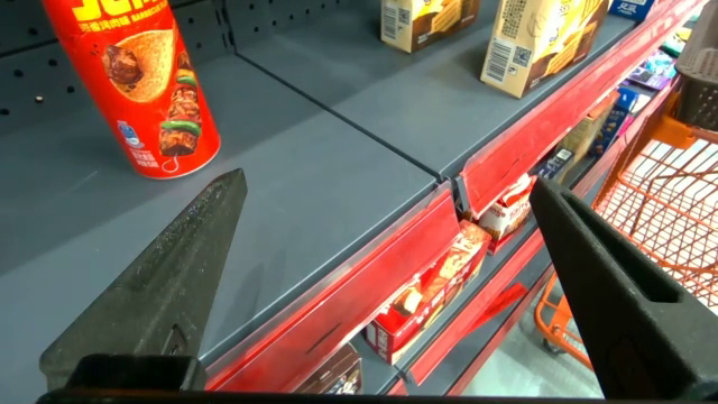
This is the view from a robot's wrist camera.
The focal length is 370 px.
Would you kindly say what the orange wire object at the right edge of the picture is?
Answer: It is an orange shopping cart.
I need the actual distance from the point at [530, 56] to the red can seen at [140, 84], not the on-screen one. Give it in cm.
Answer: About 28.8 cm.
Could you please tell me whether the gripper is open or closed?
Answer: The gripper is open, with its two jaws well apart.
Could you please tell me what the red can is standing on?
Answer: The red can is standing on a grey shelf.
